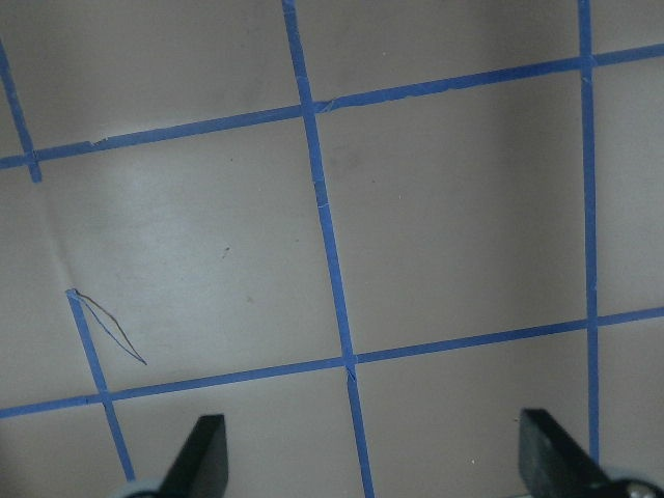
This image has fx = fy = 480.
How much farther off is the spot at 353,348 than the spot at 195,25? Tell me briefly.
8cm farther.

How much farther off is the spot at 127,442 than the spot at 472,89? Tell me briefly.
8cm farther.

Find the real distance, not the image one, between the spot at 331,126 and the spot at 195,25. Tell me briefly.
Roughly 14cm.

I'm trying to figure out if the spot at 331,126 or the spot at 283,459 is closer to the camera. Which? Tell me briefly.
The spot at 331,126 is the nearer one.

